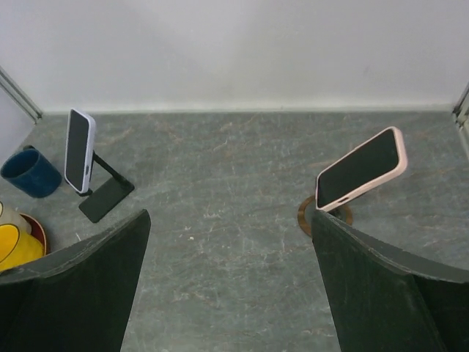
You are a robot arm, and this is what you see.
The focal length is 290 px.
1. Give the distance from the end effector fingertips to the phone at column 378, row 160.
Straight-line range from the fingertips to the phone at column 378, row 160: 291 mm.
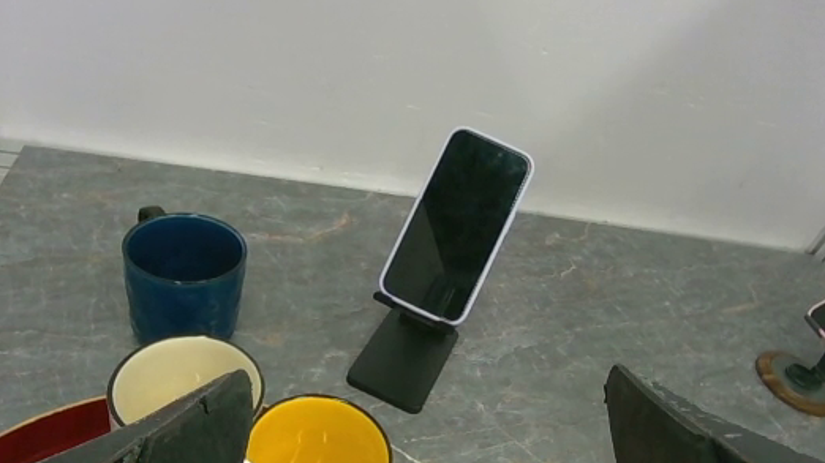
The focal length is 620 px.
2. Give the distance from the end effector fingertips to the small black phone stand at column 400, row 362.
Straight-line range from the fingertips to the small black phone stand at column 400, row 362: 403 mm.
